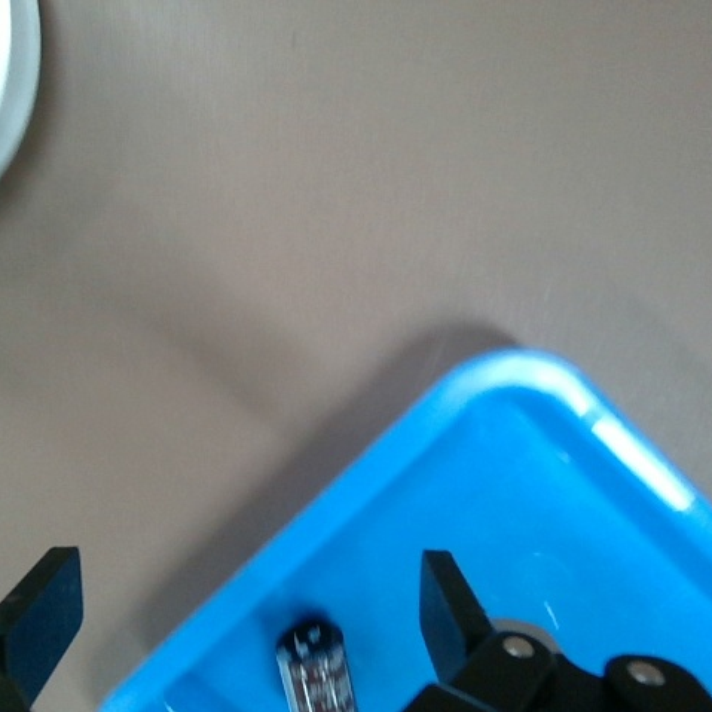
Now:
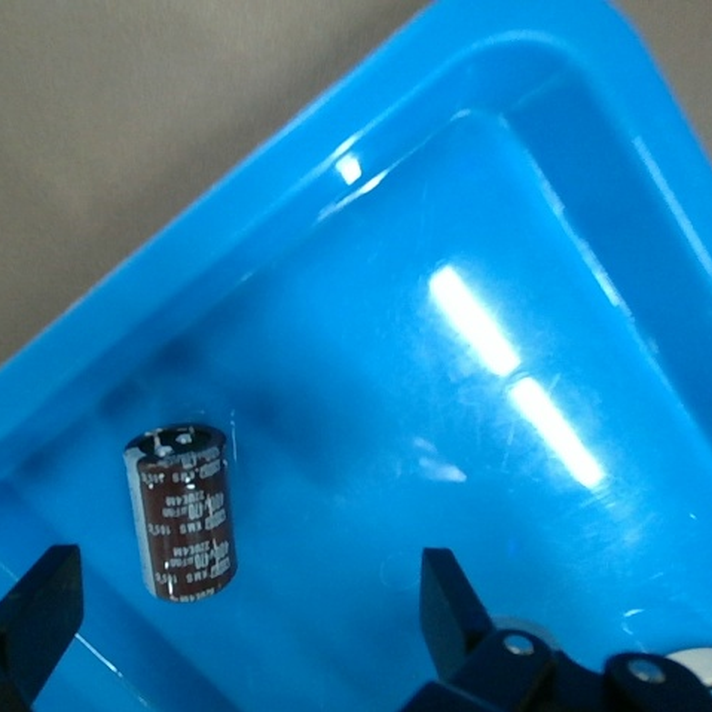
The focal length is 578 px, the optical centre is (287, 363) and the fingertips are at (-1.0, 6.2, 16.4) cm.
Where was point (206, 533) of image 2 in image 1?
[339, 707]
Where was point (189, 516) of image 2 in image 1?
[327, 699]
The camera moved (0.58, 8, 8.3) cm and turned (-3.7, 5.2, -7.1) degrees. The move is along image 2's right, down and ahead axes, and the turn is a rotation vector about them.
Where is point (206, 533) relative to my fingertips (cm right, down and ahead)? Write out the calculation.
In image 1: (339, 707)
Lens distortion: small
With the camera's turn undone = (339, 707) rotated by (3.7, -5.2, 7.1) degrees = (247, 659)
Disparity in y = 659 - 533 = 126 px
Pixels from centre = 659 - 363 = 296 px
Depth = (focal length * move down - pixels from centre * move ahead) / disparity = (578 * 8 - 296 * 8.3) / 126 = (4624 - 2456.8) / 126 = 2167.2 / 126 = 17.2 cm
Right of the camera = (x - centre x) * depth / focal length = (206 - 287) * 17.2 / 578 = -2.4 cm
Down from the camera = (y - centre y) * depth / focal length = (533 - 363) * 17.2 / 578 = 5.1 cm
From the fingertips = (right, down, depth) - fingertips = (-2.4, 5.1, 17.2) - (-1.0, 6.2, 16.4) = (-1.4, -1.1, 0.8) cm
Would closing now pinch that exact spot? maybe
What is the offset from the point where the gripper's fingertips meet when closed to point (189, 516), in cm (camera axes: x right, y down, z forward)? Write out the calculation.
In image 1: (327, 699)
Lens distortion: small
With the camera's turn undone = (327, 699) rotated by (3.7, -5.2, 7.1) degrees = (236, 650)
Disparity in y = 650 - 516 = 134 px
Pixels from centre = 650 - 363 = 287 px
Depth = (focal length * move down - pixels from centre * move ahead) / disparity = (578 * 8 - 287 * 8.3) / 134 = (4624 - 2382.1) / 134 = 2241.9 / 134 = 16.7 cm
Right of the camera = (x - centre x) * depth / focal length = (189 - 287) * 16.7 / 578 = -2.8 cm
Down from the camera = (y - centre y) * depth / focal length = (516 - 363) * 16.7 / 578 = 4.4 cm
From the fingertips = (right, down, depth) - fingertips = (-2.8, 4.4, 16.7) - (-1.0, 6.2, 16.4) = (-1.8, -1.8, 0.3) cm
Would closing now pinch that exact spot? maybe
